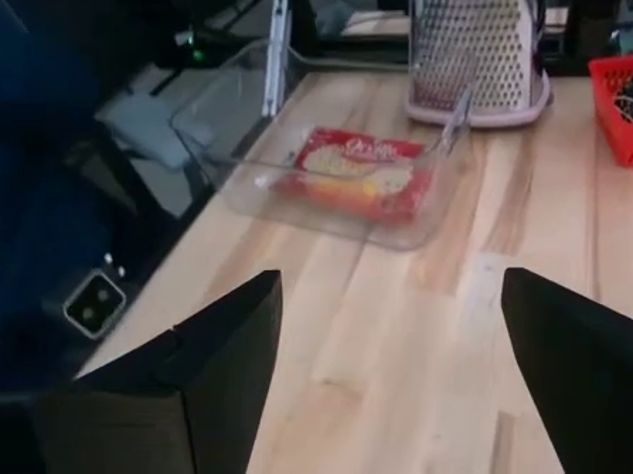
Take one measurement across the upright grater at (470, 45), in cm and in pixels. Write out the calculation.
Actual size ~ 12.6 cm
Edge pixels: (409, 45), (537, 45)
Size in the image = 537 - 409 = 128 px
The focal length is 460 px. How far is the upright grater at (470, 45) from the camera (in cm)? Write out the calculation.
Depth = focal length * actual size / size in the image = 460 * 12.6 / 128 = 45.3 cm
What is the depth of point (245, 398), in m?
0.08
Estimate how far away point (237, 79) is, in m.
0.53
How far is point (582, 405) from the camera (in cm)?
7.8
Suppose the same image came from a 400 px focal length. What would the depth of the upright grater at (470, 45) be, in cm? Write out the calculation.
Depth = focal length * actual size / size in the image = 400 * 12.6 / 128 = 39.4 cm
